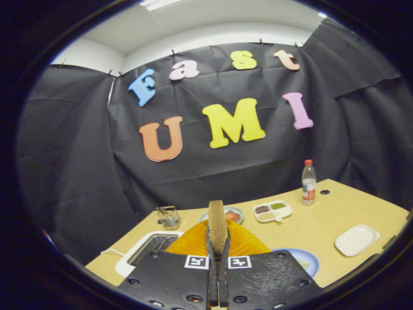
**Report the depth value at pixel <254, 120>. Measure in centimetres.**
81.8 centimetres

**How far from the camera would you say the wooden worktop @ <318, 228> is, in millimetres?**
271 millimetres

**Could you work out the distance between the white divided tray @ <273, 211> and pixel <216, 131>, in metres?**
0.609 metres

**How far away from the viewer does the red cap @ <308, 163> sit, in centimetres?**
44.9 centimetres

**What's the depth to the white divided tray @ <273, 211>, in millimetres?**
500 millimetres

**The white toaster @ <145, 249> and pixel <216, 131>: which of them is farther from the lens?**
Pixel <216, 131>

